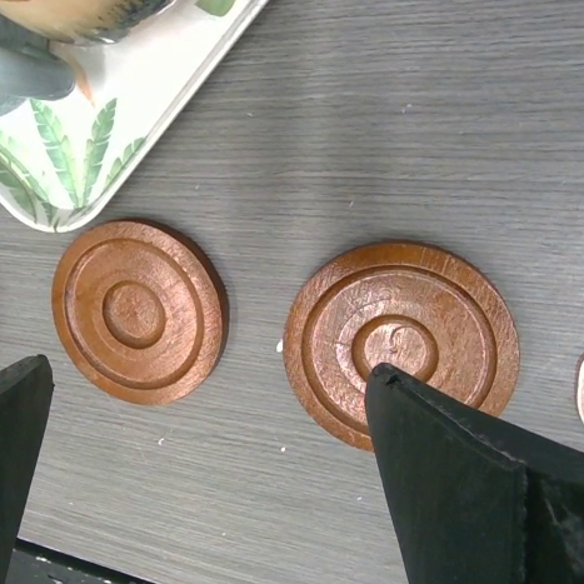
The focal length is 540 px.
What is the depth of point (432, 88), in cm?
23.4
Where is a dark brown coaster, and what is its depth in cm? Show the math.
Pixel: (397, 305)
Edges: (286, 371), (506, 309)
Size in pixels = sqrt((506 - 286)^2 + (371 - 309)^2) = 229 px
Actual size ≈ 10.7 cm
Depth = focal length * actual size / size in pixels = 540 * 10.7 / 229 = 25.2 cm
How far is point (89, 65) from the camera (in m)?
0.281
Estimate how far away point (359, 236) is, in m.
0.262
